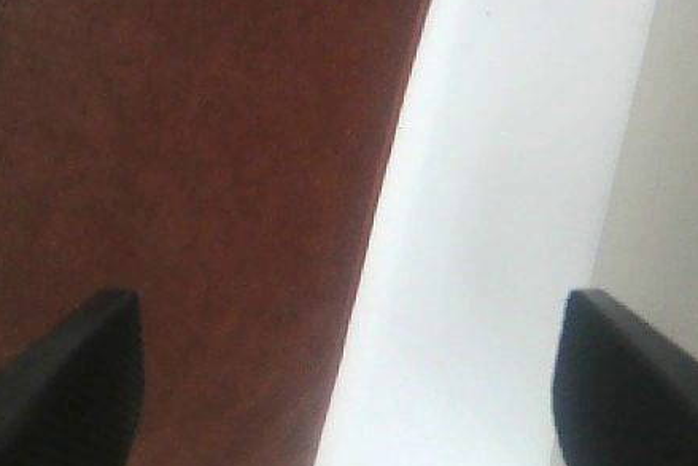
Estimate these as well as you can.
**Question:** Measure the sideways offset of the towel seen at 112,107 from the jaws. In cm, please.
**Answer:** Should be 11.3 centimeters to the left.

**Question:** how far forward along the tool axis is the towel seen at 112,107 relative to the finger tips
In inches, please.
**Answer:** Around 11.1 inches forward.

